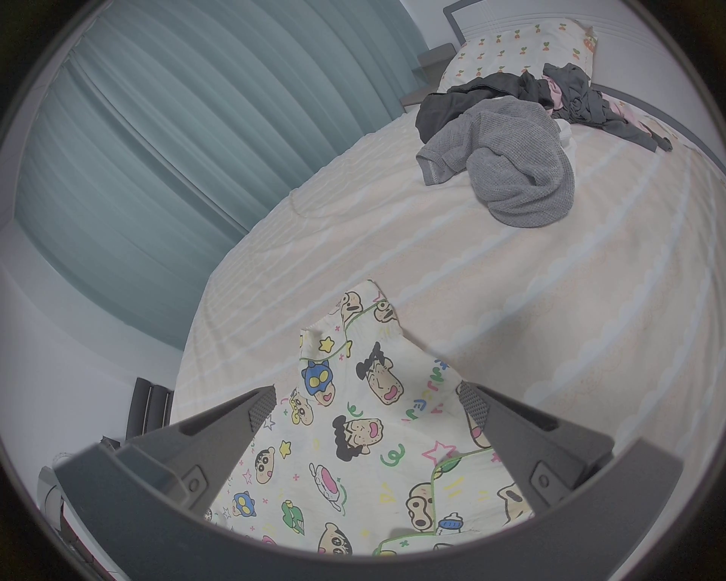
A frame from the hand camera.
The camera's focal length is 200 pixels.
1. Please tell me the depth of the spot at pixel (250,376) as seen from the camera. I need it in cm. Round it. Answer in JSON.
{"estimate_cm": 31}
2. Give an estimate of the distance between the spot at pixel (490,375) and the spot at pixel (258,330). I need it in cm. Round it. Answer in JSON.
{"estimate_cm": 40}
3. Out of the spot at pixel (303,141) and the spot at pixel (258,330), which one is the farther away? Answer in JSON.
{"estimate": "spot at pixel (303,141)"}
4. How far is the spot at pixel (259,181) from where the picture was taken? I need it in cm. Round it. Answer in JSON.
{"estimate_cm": 101}
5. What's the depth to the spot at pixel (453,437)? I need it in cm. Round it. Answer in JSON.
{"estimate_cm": 12}
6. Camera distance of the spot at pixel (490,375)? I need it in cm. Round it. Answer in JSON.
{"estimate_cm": 14}
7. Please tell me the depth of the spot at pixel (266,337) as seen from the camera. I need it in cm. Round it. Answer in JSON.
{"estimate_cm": 34}
